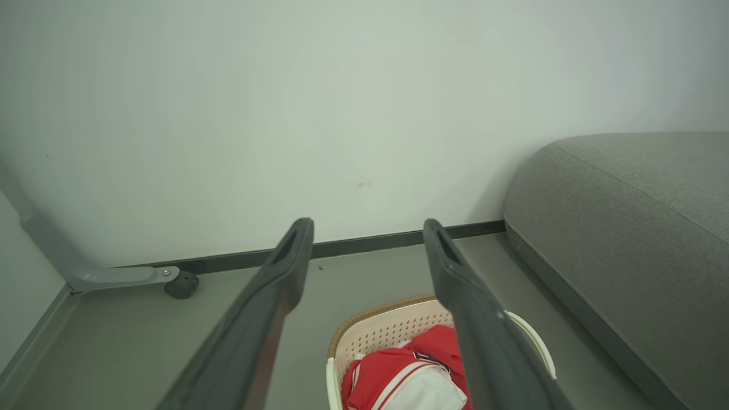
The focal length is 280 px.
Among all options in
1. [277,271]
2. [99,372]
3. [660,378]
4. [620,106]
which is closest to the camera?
[277,271]

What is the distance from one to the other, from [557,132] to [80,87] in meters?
0.946

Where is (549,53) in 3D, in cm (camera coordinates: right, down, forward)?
(37.2, -33.2, 53.8)

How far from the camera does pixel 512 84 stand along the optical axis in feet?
1.841

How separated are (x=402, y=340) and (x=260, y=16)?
58.5 centimetres

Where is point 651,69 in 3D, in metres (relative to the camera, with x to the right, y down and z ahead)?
(0.677, -0.348, 0.604)

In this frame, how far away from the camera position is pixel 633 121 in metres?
0.684

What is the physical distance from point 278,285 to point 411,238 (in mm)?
694

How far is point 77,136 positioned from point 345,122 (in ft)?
1.507

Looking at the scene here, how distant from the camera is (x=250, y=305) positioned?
0.230 ft

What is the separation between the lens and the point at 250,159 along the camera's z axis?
1.741 ft

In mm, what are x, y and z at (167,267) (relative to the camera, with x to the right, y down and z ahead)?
(-430, 110, 585)

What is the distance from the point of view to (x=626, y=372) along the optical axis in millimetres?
472

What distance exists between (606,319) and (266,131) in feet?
2.314

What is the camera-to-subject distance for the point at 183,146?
48.7cm

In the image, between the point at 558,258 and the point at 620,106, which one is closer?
the point at 558,258

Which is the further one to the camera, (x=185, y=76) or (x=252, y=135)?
(x=252, y=135)

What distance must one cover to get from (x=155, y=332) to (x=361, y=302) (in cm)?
42.2

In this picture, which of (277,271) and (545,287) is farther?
(545,287)

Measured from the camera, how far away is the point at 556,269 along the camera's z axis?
22.21 inches

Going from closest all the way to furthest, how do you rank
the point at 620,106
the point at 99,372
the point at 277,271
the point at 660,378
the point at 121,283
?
the point at 277,271
the point at 660,378
the point at 99,372
the point at 121,283
the point at 620,106

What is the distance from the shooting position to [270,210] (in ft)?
1.989

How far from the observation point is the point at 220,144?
0.501 meters
